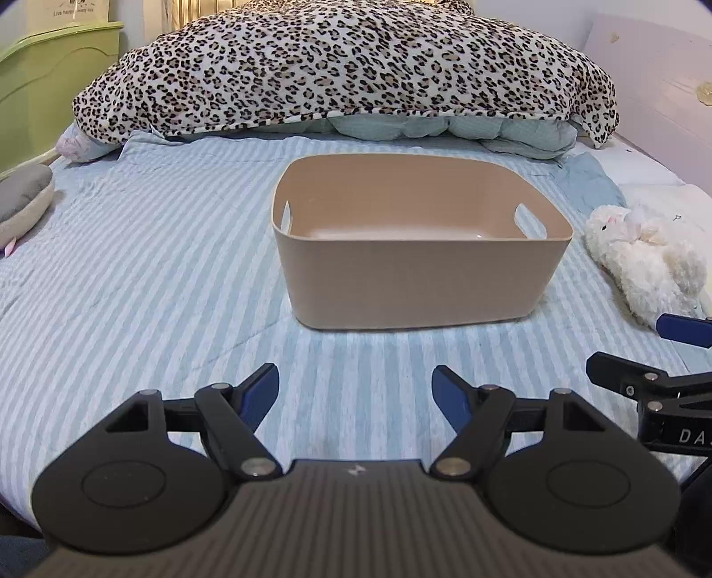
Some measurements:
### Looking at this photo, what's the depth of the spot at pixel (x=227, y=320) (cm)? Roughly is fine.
The estimated depth of the spot at pixel (x=227, y=320) from the camera is 33 centimetres.

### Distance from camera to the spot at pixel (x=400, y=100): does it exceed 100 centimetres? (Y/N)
N

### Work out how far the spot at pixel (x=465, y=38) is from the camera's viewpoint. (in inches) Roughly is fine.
The distance from the camera to the spot at pixel (x=465, y=38) is 23 inches.

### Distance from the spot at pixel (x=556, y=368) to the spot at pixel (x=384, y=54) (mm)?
As the crow flies, the spot at pixel (x=384, y=54) to the spot at pixel (x=556, y=368) is 700 millimetres.

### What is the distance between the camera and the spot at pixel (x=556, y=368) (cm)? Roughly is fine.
The camera is separated from the spot at pixel (x=556, y=368) by 30 centimetres.

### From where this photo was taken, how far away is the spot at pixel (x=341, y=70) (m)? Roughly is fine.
The camera sees the spot at pixel (x=341, y=70) at a depth of 0.63 metres.

